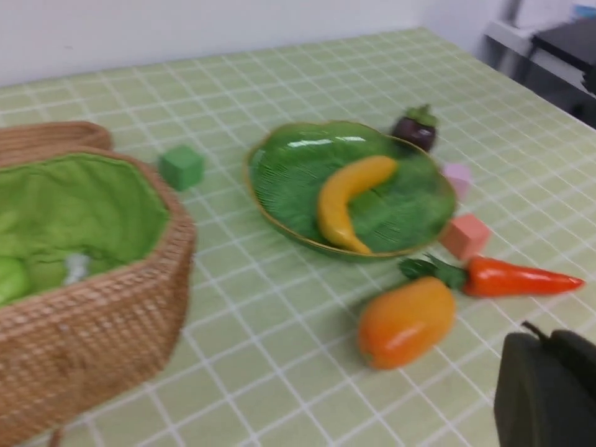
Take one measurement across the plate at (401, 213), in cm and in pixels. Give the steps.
Physical size ≈ 24.5 cm
Opposite edges: (250, 151), (444, 229)
Size in the image = √((444 - 250)² + (229 - 151)²) = 209 px
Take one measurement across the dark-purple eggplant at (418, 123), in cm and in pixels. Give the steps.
Physical size ≈ 4.6 cm
Opposite edges: (403, 116), (436, 132)
Size in the image = √((436 - 403)² + (132 - 116)²) = 37 px
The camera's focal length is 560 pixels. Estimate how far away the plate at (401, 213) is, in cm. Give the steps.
Distance from the camera = focal length · physical size / size in the image = 560 · 24.5 / 209 = 65.6 cm
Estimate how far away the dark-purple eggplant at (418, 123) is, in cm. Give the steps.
Distance from the camera = focal length · physical size / size in the image = 560 · 4.6 / 37 = 69.6 cm
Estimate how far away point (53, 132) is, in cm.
57.2
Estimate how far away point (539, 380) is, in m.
0.095
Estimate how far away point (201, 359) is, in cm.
48.1
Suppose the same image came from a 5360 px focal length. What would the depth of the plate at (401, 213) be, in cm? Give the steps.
Distance from the camera = focal length · physical size / size in the image = 5360 · 24.5 / 209 = 628.3 cm
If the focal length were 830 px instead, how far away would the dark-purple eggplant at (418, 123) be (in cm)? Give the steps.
Distance from the camera = focal length · physical size / size in the image = 830 · 4.6 / 37 = 103.2 cm
